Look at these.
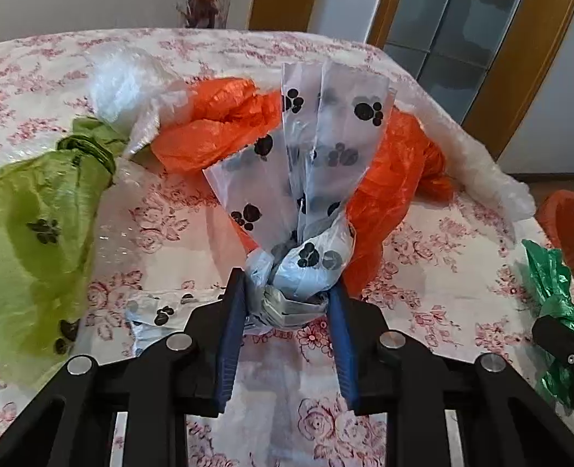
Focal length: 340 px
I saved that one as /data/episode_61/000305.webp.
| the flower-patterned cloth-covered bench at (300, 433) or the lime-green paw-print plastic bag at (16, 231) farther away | flower-patterned cloth-covered bench |
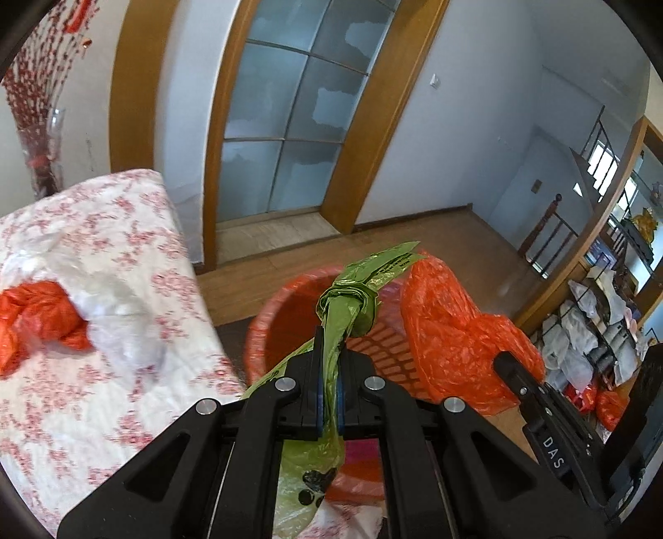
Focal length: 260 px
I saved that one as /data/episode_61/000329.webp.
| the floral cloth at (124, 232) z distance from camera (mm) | 245 |
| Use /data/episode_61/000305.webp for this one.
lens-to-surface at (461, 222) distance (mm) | 238 |
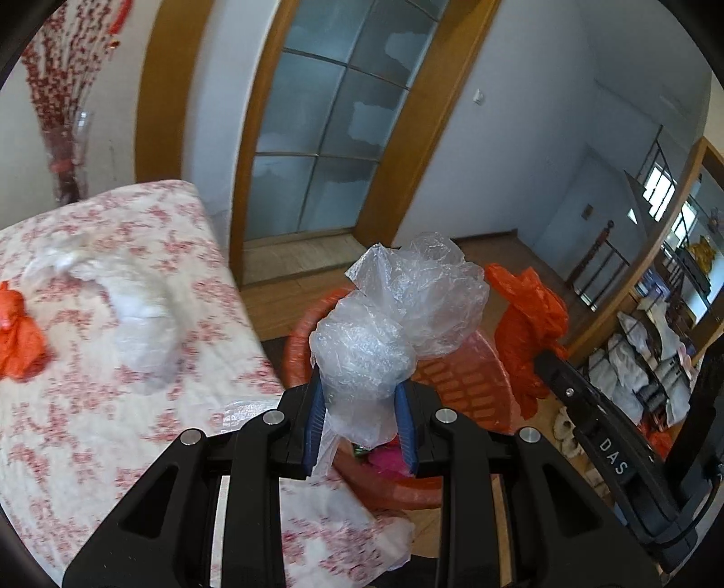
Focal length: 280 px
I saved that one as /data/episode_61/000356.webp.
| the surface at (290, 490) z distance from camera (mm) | 157 |
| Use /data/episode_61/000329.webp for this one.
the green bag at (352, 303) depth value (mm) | 120 |
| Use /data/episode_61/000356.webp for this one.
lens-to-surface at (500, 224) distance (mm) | 2890 |
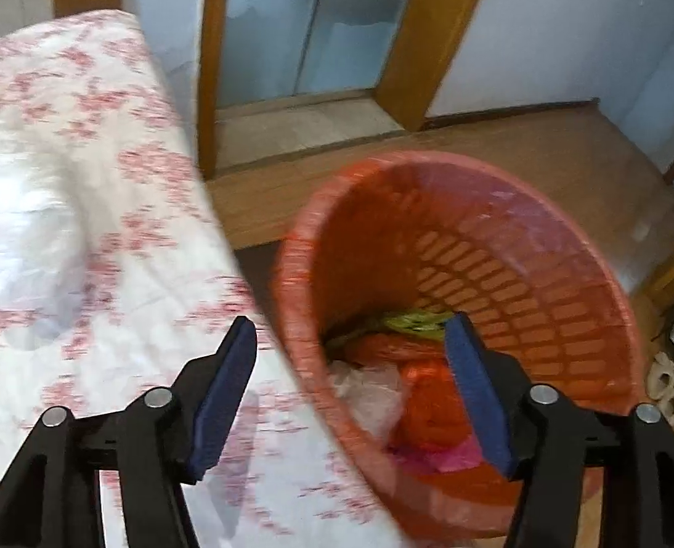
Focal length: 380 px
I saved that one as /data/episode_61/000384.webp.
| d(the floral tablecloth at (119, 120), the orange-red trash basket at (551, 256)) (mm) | 375 |
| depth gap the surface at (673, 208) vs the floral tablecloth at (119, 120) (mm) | 2098 |
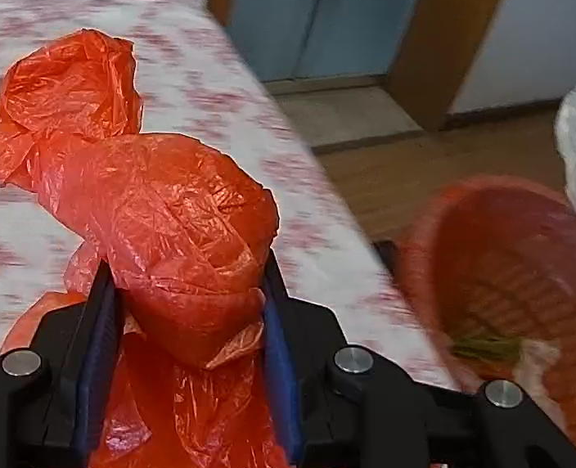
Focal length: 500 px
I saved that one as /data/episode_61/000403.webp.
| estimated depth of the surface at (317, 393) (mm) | 80 |
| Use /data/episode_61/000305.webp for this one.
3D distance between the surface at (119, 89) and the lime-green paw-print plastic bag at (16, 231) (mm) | 114 |
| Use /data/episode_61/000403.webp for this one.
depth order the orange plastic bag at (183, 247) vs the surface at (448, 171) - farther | surface at (448, 171) |
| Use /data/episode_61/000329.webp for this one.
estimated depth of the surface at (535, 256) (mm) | 2951 |
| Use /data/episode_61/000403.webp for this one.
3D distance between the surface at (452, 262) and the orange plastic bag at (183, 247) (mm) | 410 |
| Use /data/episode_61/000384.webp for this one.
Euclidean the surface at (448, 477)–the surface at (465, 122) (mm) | 1919 |
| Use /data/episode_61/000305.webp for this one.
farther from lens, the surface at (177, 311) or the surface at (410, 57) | surface at (410, 57) |
